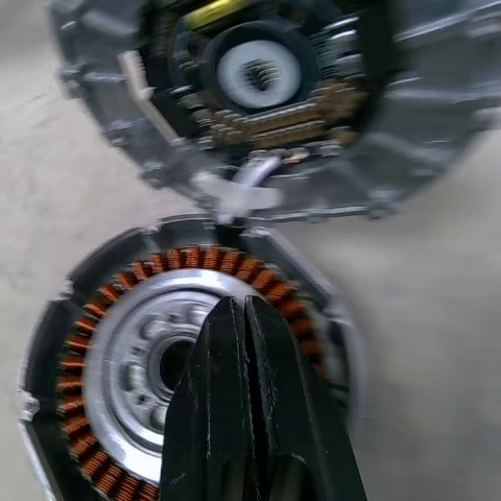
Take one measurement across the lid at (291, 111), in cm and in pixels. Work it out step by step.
Real span ≈ 8.8 cm
Endpoints: (91, 111), (500, 111)
Apparent span = 500 − 91 = 409 px
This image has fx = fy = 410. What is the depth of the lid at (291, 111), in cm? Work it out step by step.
Depth = focal length × real span ÷ apparent span = 410 × 8.8 ÷ 409 = 8.8 cm
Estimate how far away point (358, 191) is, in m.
0.102
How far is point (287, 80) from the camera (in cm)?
9.1
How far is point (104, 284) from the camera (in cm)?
13.0
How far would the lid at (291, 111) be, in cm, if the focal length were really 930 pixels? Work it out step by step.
Depth = focal length × real span ÷ apparent span = 930 × 8.8 ÷ 409 = 20.0 cm
